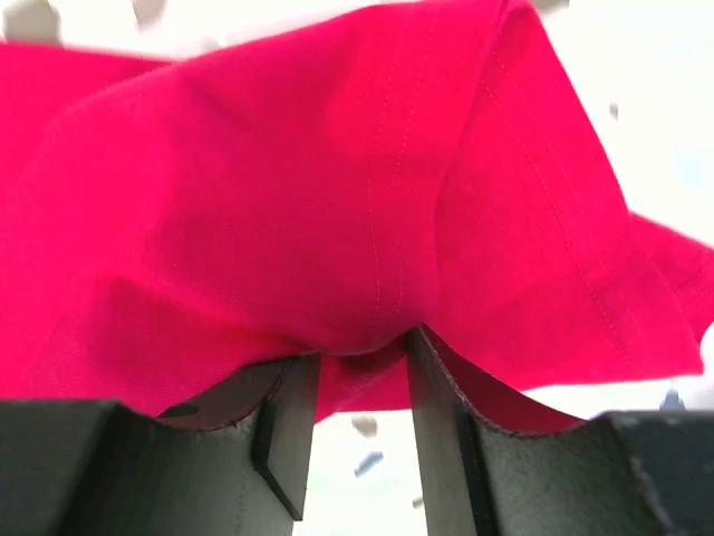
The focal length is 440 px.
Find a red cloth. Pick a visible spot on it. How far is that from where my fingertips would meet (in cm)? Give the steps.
Where the fingertips would meet: pixel (361, 327), depth: about 14.9 cm
Red cloth: pixel (358, 178), depth: about 12.8 cm
Ahead = object depth - fingertip depth = 12.8 - 14.9 = -2.1 cm
Right of the fingertips: about -0.1 cm
Down from the fingertips: about -4.6 cm
Total distance = sqrt(ahead^2 + right^2 + down^2) = sqrt((-2.1)^2 + (-0.1)^2 + (-4.6)^2) = 5.1 cm
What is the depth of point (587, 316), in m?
0.15
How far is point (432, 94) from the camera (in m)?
0.12
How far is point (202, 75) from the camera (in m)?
0.11
